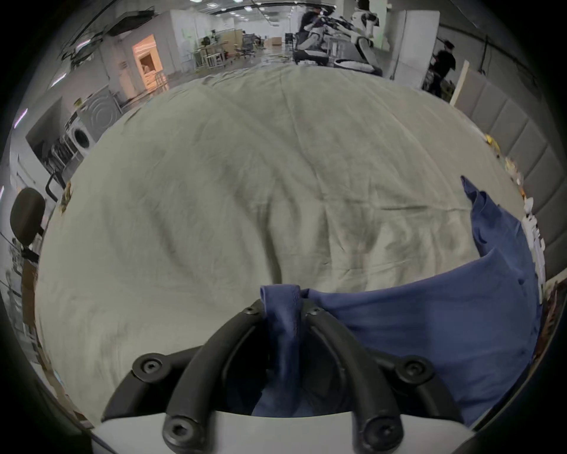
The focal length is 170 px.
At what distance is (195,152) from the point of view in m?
0.19

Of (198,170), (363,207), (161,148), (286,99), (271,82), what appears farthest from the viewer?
(271,82)

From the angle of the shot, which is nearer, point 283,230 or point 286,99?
point 283,230

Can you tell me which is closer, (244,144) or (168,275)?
(168,275)

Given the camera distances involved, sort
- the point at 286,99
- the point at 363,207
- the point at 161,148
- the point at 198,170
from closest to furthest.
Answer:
the point at 363,207 < the point at 198,170 < the point at 161,148 < the point at 286,99

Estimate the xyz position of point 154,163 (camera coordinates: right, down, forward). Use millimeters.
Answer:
(-189, -94, 187)

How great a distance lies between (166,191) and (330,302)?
19.5 cm

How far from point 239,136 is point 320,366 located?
239 mm

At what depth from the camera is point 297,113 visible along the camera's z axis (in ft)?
0.74

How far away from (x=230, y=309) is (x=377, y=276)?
0.11 metres

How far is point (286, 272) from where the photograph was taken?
4.56 inches

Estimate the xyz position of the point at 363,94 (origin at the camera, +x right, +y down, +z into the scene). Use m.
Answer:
(0.195, -0.329, 0.298)

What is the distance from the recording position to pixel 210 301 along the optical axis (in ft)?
0.35

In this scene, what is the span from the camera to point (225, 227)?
0.438 feet

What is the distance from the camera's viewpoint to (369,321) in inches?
3.46

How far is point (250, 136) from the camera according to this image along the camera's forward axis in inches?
7.61

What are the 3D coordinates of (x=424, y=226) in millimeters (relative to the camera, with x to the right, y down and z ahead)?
(140, -1, 129)

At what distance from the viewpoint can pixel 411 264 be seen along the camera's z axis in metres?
0.11

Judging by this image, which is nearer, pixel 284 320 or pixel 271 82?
pixel 284 320

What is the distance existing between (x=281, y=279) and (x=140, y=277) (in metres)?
0.13

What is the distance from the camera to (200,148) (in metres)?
0.19

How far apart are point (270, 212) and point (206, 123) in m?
0.21

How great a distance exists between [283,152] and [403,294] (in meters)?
0.18
